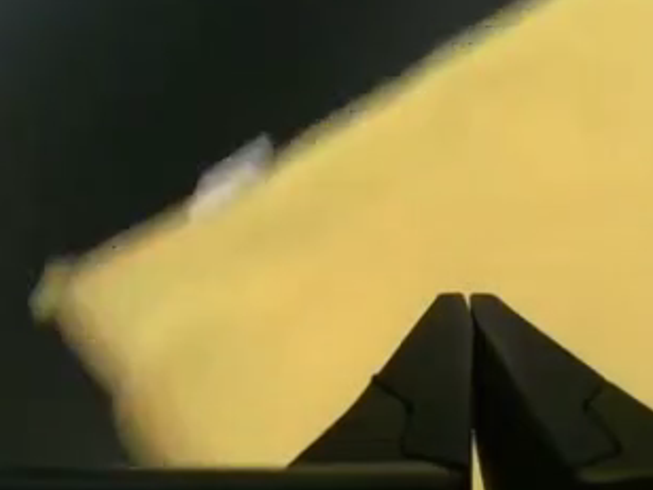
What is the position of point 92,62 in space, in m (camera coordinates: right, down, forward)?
(-0.072, -0.057, 0.222)

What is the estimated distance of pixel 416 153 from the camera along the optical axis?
19.6 cm

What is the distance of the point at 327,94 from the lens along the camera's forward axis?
207 mm

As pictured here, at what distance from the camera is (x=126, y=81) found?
8.56 inches

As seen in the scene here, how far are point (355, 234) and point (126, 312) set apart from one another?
64 millimetres

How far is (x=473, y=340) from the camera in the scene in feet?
0.286

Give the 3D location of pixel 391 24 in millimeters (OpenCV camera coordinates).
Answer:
(21, -70, 215)

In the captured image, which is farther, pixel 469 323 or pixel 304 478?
pixel 469 323

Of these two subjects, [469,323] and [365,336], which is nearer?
[469,323]

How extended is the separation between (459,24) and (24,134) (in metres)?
0.136

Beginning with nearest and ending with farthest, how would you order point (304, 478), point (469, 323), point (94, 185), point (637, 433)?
point (304, 478) < point (637, 433) < point (469, 323) < point (94, 185)

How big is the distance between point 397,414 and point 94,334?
138 millimetres

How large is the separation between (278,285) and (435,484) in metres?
0.152

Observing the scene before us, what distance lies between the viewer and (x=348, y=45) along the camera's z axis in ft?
0.699

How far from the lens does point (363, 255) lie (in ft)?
0.611

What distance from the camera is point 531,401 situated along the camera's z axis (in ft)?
0.227

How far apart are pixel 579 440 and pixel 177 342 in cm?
13.8

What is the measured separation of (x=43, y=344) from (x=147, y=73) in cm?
8.6

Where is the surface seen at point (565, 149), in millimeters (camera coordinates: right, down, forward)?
(69, -28, 191)

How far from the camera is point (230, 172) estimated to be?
20.1cm

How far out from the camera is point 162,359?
18.3 centimetres

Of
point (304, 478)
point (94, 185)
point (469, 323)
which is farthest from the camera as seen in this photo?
point (94, 185)
